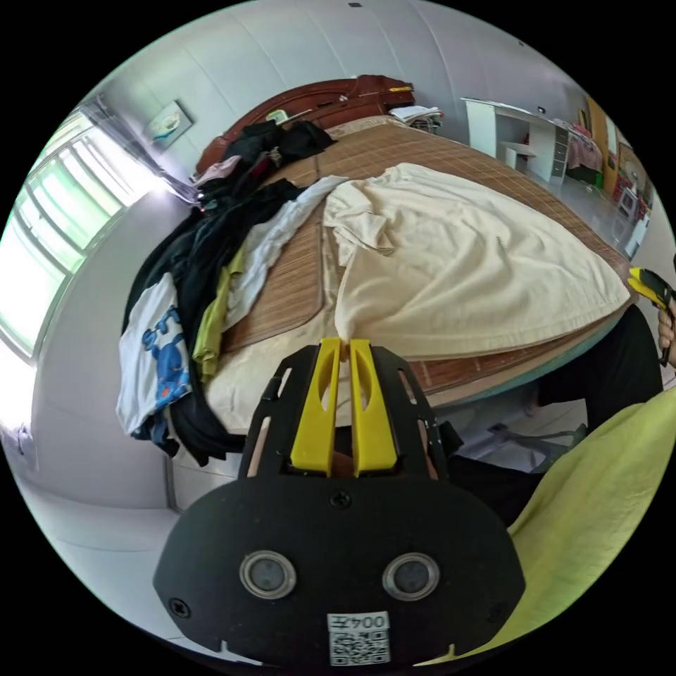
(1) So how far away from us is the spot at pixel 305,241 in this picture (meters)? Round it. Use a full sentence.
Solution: In camera coordinates, the spot at pixel 305,241 has a depth of 0.52 m.
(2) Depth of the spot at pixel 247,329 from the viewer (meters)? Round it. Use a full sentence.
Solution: From where the picture was taken, the spot at pixel 247,329 is about 0.45 m away.
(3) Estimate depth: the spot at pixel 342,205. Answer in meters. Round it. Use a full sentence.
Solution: The photo places the spot at pixel 342,205 at a depth of 0.50 m.
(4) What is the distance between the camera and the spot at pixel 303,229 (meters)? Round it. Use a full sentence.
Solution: The spot at pixel 303,229 is at a depth of 0.56 m.
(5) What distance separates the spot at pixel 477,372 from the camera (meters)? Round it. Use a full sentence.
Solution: In camera coordinates, the spot at pixel 477,372 has a depth of 0.21 m.
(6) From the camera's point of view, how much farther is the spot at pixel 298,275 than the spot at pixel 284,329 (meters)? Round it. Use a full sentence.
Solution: Along the optical axis, the spot at pixel 298,275 is offset behind the spot at pixel 284,329 by 0.08 m.
